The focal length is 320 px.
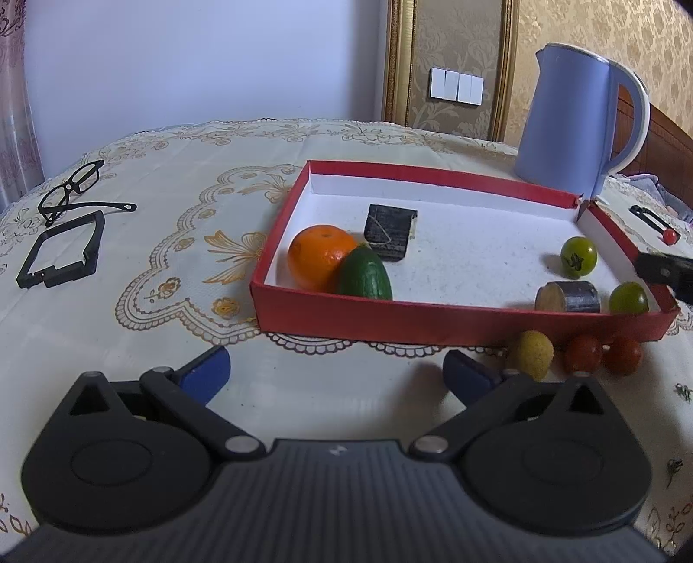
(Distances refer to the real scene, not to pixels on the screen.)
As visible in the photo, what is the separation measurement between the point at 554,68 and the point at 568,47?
0.043 metres

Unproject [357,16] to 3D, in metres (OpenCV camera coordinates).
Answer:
(0.054, -0.729, 0.697)

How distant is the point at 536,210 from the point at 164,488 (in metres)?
0.368

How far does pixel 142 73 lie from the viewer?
0.696 m

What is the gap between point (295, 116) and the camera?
2.826ft

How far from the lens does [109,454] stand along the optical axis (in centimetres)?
4.7

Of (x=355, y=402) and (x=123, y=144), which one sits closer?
(x=355, y=402)

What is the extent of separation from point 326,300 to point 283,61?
0.878 meters

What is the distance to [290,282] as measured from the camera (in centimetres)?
19.2

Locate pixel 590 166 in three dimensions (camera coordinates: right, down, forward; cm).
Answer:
(35.7, -15.2, 33.5)

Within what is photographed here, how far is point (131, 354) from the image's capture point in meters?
0.147

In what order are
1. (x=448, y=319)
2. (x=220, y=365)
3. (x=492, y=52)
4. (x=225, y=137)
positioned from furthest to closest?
(x=492, y=52), (x=225, y=137), (x=448, y=319), (x=220, y=365)

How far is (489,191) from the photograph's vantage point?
29.3 cm

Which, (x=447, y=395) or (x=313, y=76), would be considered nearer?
(x=447, y=395)

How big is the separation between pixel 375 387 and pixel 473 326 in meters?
0.057

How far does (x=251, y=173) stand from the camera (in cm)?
35.7

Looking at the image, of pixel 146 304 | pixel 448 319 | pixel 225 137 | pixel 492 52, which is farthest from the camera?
pixel 492 52

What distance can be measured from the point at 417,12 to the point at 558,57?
21.16 inches

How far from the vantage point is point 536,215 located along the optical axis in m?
0.298

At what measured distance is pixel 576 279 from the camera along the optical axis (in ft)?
0.714

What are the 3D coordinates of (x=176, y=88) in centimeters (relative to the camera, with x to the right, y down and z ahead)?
(-47.7, -54.9, 74.9)

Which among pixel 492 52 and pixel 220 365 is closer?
pixel 220 365

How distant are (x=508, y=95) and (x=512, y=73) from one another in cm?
7.5
